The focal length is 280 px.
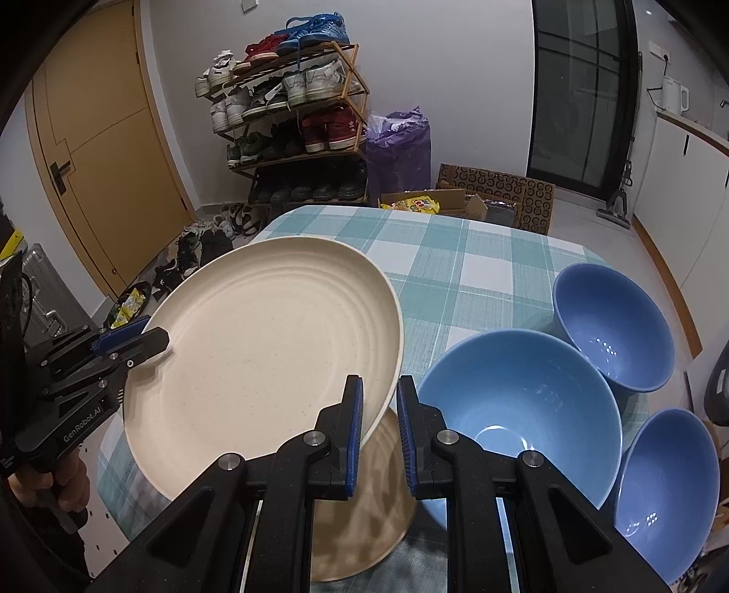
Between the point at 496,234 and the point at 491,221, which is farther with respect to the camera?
the point at 491,221

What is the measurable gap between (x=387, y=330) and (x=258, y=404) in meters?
0.083

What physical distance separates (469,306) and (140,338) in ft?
1.149

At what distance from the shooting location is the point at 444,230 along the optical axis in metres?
0.464

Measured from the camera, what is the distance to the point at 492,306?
0.343 m

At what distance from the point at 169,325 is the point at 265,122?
4.278 ft

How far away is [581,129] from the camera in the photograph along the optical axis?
1.052 metres

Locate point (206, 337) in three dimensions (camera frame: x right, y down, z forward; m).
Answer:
(-0.124, 0.015, 0.176)

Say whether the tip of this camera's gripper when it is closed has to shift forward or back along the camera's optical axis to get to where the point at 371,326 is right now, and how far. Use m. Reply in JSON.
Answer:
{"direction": "forward", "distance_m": 0.035}

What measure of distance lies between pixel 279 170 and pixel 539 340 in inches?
53.01

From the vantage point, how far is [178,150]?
1.369m

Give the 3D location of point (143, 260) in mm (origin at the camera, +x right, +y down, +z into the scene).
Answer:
(-1630, -387, 1414)

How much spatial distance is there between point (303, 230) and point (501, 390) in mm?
445

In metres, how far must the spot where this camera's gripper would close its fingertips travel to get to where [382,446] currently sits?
0.122

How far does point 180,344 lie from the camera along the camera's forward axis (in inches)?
6.78

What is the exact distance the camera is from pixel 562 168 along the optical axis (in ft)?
4.298

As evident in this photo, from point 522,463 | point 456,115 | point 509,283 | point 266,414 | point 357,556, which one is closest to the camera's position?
point 522,463

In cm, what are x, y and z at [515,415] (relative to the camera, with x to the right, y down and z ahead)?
(13.0, 9.3, 22.8)

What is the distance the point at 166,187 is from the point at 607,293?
2290 mm

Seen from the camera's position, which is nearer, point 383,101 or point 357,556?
point 357,556

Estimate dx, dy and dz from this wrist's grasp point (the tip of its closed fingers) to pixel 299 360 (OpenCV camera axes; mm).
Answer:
(-47, -10, 30)

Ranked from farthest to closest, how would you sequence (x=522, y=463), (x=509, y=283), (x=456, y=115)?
(x=456, y=115) → (x=509, y=283) → (x=522, y=463)

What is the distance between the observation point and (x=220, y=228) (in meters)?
1.326

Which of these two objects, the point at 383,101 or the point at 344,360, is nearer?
the point at 344,360

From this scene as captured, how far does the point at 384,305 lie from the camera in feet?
0.530

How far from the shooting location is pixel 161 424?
0.126m

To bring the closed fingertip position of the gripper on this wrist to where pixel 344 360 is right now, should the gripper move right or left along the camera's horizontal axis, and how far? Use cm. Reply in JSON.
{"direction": "left", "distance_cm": 2.0}
